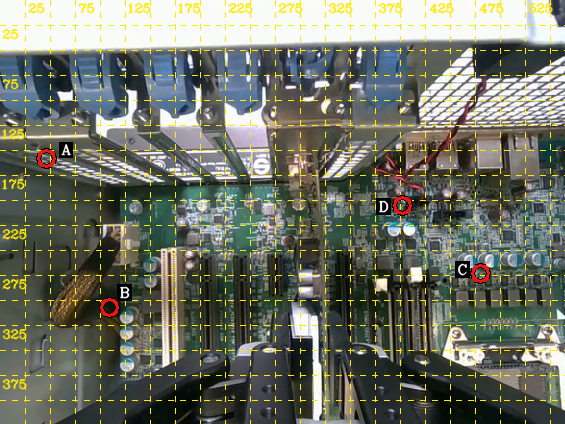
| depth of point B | 20.6 cm |
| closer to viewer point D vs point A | point A |
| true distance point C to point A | 23.3 cm |
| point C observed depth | 21.7 cm |
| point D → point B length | 18.6 cm |
